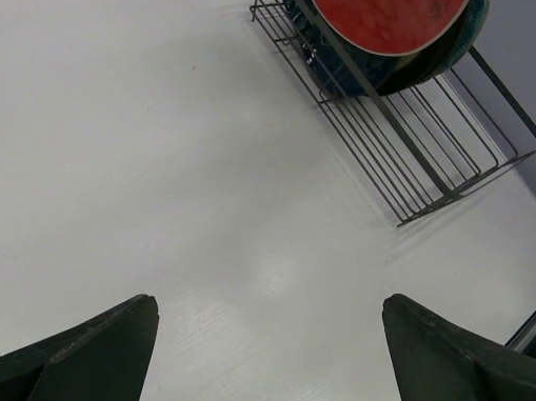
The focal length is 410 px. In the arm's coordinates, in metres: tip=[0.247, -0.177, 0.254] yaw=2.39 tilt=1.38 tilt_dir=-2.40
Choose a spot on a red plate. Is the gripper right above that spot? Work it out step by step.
Red plate: pixel (390, 25)
Where the gripper would land: (171, 392)
Gap right in the image ~ 0.152 m
Gap up in the image ~ 0.343 m
Image right, in the arm's axes = (cos(yaw), sin(yaw)) = (cos(2.39), sin(2.39)) = (-0.731, 0.683)
Image up, in the arm's axes = (-sin(yaw), cos(yaw)) = (-0.683, -0.731)
Move = gap right * image right + gap up * image up = 0.152 * (-0.731, 0.683) + 0.343 * (-0.683, -0.731) = (-0.345, -0.147) m
New position = tip + move = (0.247, -0.177) + (-0.345, -0.147) = (-0.098, -0.324) m
Distance to move = sqrt((-0.345)**2 + (-0.147)**2) = 0.375 m
Lined up (within 0.02 m)? 0.375 >= 0.02, so no
